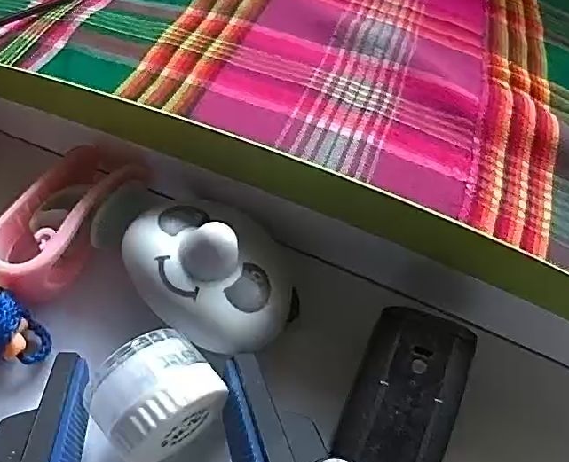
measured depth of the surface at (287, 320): 14 centimetres
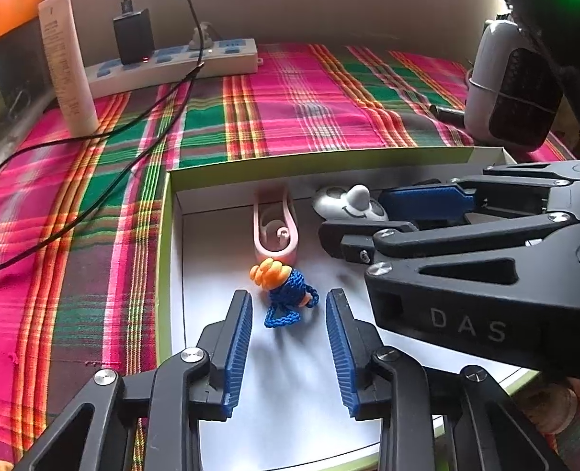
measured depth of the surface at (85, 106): 21 centimetres
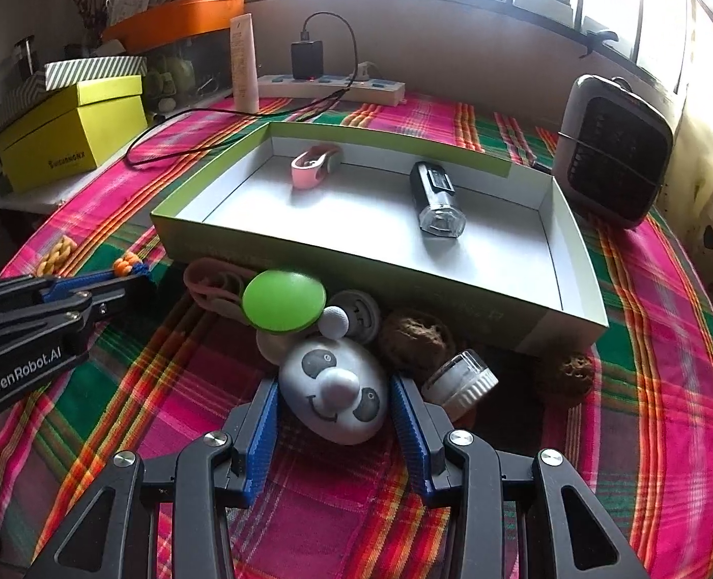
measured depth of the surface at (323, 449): 11 centimetres
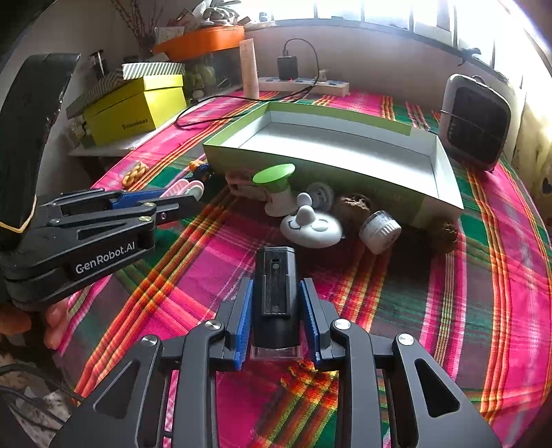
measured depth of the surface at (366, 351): 6 centimetres
